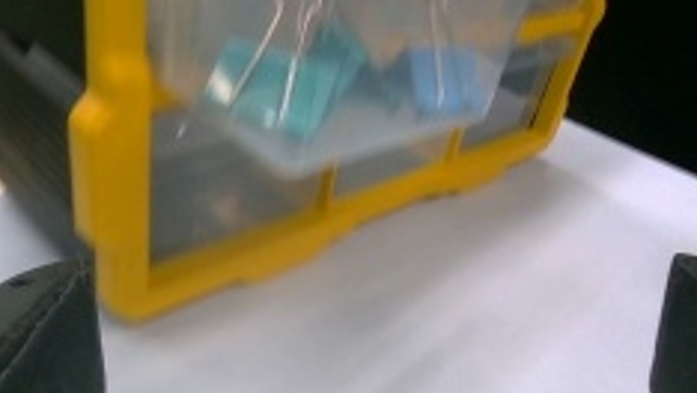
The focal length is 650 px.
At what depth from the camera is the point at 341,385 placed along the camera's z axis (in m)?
0.290

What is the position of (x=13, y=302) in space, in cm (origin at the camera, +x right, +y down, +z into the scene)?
(-4.2, 1.3, 7.7)

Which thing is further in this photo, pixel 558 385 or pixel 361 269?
pixel 361 269

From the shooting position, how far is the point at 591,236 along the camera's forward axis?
0.451 m

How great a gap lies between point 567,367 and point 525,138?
22.9cm

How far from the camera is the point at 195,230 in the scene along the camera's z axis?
309mm

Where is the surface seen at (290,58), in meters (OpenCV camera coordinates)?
(-0.018, -0.042, 0.203)

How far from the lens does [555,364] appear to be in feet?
1.089

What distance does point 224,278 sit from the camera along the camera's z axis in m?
0.318

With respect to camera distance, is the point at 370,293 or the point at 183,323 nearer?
the point at 183,323

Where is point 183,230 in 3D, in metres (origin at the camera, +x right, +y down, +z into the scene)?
(-0.079, 0.016, 0.302)

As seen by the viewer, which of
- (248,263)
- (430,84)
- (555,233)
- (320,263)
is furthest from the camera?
(555,233)

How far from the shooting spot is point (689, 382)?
87 millimetres

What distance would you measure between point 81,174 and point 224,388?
0.109 m

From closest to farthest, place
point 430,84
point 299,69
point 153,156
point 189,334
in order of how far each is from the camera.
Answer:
1. point 299,69
2. point 430,84
3. point 153,156
4. point 189,334

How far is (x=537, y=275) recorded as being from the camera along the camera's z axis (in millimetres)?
398

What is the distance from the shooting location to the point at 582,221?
0.468m

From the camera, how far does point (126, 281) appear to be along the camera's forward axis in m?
0.271

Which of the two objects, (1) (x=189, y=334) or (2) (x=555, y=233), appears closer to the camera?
(1) (x=189, y=334)

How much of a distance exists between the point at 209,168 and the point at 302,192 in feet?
0.236

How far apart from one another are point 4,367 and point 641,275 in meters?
0.421

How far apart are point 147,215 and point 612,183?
1.306ft

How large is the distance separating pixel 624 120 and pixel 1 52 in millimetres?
869
